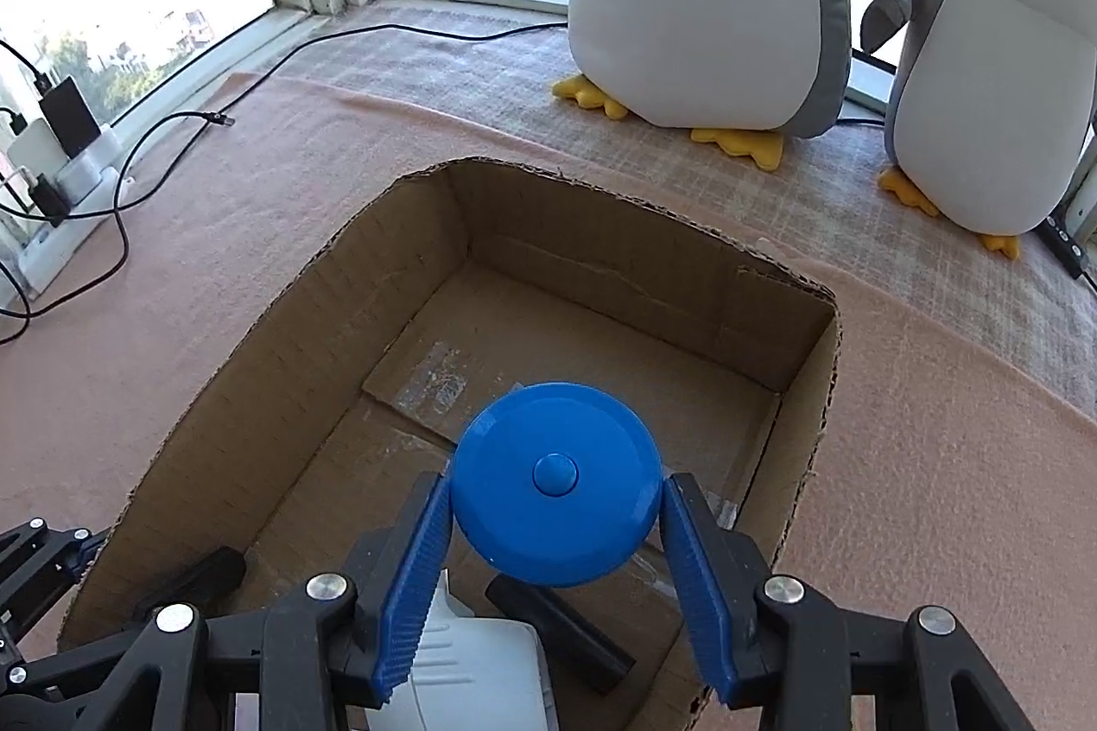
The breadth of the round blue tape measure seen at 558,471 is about 1.8 in.
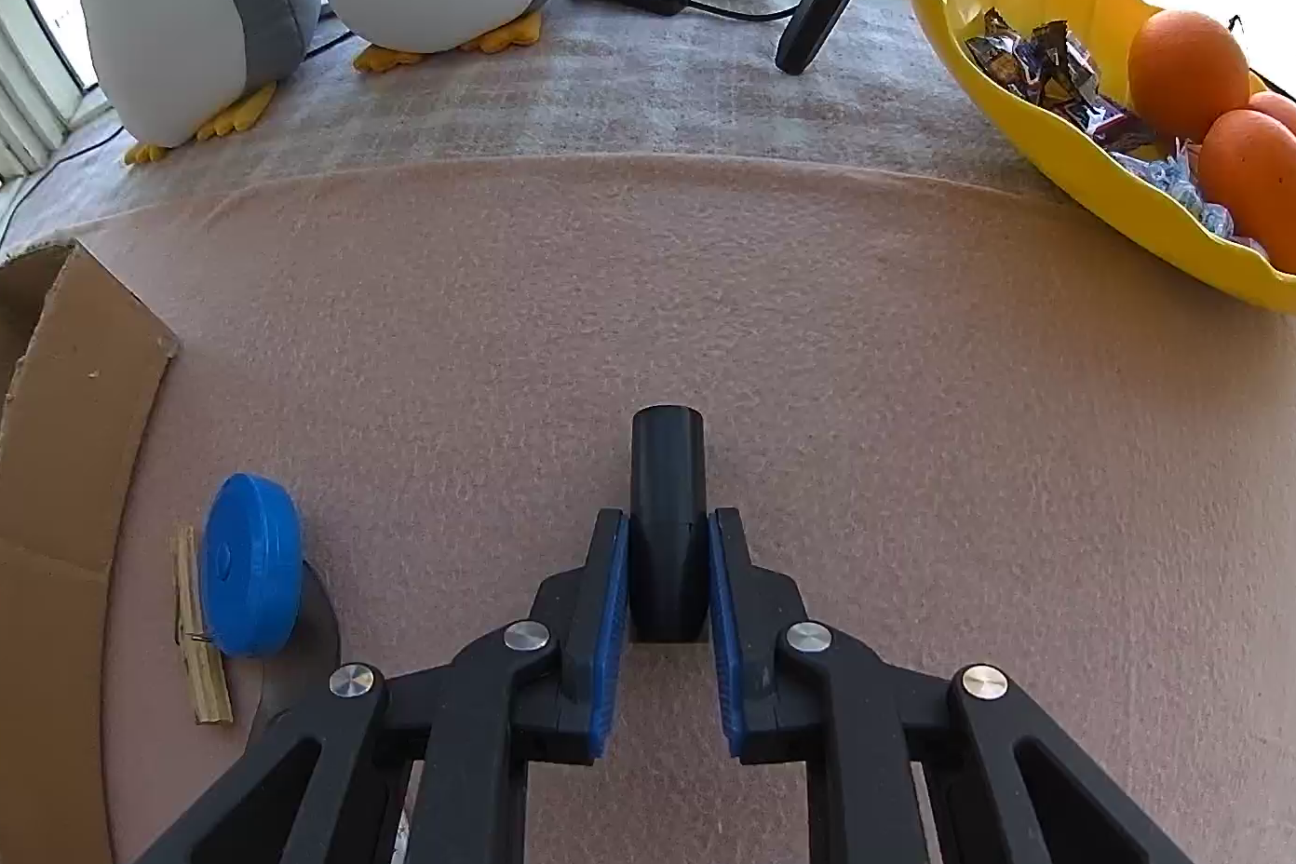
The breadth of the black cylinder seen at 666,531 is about 0.6 in.
